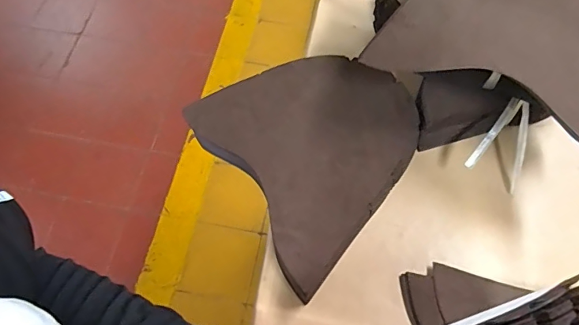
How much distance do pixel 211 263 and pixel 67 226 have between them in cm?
43.5

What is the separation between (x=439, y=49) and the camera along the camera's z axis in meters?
0.411

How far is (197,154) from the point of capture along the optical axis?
129.7cm

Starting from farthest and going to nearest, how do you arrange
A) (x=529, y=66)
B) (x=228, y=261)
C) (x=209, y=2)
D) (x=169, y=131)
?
(x=209, y=2)
(x=169, y=131)
(x=228, y=261)
(x=529, y=66)

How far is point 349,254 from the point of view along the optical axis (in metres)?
0.464

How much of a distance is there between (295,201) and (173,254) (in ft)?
2.720

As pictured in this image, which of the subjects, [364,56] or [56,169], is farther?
[56,169]

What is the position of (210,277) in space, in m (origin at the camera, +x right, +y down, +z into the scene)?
(-0.213, 0.311, 1.187)

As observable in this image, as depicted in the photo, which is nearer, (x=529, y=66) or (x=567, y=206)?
(x=529, y=66)

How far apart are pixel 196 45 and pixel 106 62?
312 millimetres

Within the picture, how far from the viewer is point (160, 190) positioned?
128.9 centimetres

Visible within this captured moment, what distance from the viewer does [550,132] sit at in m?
0.525

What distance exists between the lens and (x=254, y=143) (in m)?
0.481

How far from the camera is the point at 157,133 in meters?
1.347

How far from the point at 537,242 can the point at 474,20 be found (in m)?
0.247

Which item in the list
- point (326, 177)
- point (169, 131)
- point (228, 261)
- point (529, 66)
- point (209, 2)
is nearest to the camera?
point (529, 66)

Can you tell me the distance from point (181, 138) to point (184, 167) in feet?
0.315

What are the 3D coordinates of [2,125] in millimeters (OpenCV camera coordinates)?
(-874, -113, 1337)

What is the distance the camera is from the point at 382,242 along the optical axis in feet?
1.550

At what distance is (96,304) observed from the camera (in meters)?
0.382

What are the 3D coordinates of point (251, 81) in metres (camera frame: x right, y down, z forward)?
(-0.045, -0.094, 0.511)

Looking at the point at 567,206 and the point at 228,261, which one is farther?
the point at 228,261

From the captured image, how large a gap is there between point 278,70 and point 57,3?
1.359m
